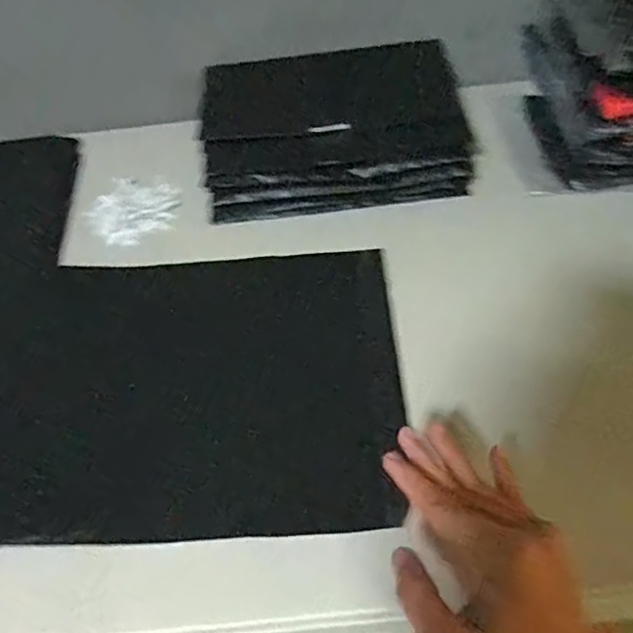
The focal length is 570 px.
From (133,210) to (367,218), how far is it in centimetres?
25.9

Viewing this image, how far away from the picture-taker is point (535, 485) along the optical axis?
41.5 cm

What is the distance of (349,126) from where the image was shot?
608 millimetres

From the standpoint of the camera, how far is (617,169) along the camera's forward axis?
0.584 m

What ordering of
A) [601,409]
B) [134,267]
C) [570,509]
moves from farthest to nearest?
[134,267] > [601,409] > [570,509]

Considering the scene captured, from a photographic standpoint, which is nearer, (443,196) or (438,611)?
(438,611)

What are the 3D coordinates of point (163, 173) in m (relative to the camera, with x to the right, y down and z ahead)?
(-0.179, -0.167, 0.667)

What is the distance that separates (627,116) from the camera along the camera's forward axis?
21.26 inches

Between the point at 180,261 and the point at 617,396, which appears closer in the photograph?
the point at 617,396

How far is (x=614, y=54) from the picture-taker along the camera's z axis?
51.9cm

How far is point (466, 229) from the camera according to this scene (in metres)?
0.574

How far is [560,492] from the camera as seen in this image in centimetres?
41.1

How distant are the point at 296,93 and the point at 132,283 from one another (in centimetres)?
27.2

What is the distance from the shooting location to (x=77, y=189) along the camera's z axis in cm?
65.7

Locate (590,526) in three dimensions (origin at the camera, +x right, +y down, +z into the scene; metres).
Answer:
(0.190, 0.145, 0.396)

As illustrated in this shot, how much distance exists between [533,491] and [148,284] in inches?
15.23

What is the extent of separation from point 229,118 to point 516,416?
0.410 m

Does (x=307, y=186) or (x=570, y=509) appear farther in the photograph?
(x=307, y=186)

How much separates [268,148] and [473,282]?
252mm

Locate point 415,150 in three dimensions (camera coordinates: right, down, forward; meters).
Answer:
(0.103, -0.172, 0.592)

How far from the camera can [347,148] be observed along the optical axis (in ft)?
1.962

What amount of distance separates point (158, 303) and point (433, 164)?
1.022 ft

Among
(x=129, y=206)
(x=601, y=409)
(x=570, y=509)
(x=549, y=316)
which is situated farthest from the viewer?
(x=129, y=206)
